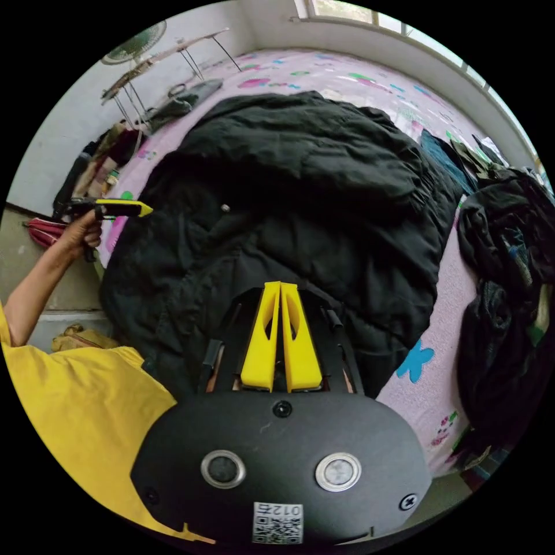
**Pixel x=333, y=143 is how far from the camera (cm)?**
about 21.3 cm

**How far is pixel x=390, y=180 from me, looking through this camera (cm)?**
about 18.8 cm

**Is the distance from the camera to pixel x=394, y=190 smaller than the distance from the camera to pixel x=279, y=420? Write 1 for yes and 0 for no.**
0

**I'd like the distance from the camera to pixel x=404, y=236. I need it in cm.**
about 19.5 cm

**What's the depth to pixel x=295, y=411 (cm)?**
about 4.2 cm

